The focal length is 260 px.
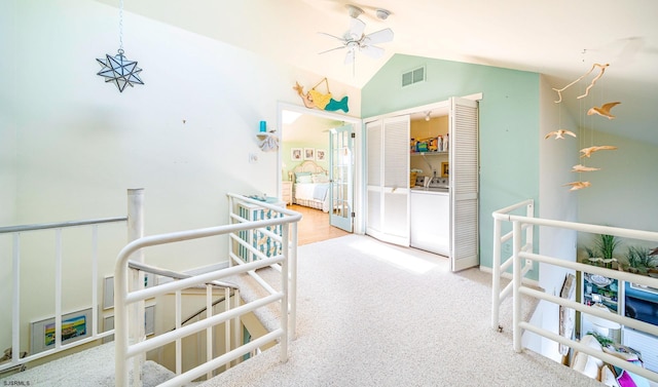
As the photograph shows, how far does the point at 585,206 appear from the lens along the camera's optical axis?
15.6 feet

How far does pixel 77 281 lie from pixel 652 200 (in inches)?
299

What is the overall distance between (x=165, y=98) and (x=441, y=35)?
2.82m

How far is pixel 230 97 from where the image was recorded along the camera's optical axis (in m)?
3.02

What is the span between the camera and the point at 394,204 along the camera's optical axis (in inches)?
158

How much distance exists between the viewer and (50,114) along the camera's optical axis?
2.09 metres

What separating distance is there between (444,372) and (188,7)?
3683 millimetres

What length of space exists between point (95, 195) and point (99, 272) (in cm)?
69

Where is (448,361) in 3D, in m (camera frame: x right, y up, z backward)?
(0.73, -1.03, -1.57)

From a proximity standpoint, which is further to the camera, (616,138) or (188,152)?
(616,138)

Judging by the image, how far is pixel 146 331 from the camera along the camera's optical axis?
260cm

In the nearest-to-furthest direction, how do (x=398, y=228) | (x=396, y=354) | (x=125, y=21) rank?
(x=396, y=354)
(x=125, y=21)
(x=398, y=228)

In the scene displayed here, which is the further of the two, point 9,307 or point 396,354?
point 9,307

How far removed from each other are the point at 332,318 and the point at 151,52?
9.87 feet

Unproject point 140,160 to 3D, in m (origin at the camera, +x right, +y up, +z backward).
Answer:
(-1.83, 0.32, -2.49)

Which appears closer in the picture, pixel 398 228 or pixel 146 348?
pixel 146 348

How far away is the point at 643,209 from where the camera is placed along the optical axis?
420 centimetres

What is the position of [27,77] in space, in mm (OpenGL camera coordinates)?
(-2342, 902, -1994)

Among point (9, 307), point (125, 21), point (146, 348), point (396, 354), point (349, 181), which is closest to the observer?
point (146, 348)

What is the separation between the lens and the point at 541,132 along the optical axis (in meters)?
2.70

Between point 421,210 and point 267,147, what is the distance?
7.63ft

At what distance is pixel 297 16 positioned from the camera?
2932 mm

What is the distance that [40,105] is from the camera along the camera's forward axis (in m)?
2.05
